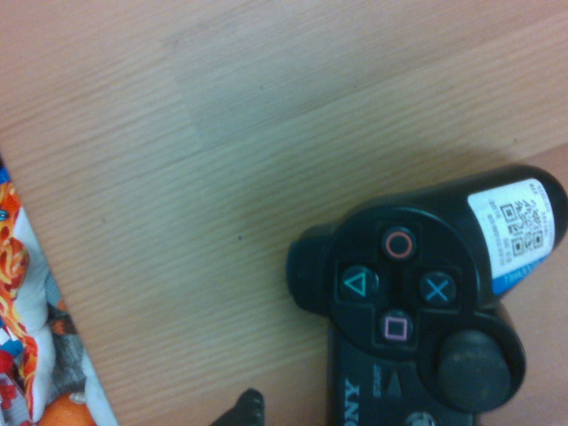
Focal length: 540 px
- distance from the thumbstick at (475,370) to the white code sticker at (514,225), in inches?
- 1.8 in
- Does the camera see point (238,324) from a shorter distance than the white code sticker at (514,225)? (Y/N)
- N
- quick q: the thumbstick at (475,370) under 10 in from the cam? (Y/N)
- Y
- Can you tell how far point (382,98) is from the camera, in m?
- 0.215 m
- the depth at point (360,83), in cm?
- 21.4 cm
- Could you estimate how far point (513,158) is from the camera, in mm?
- 215 mm
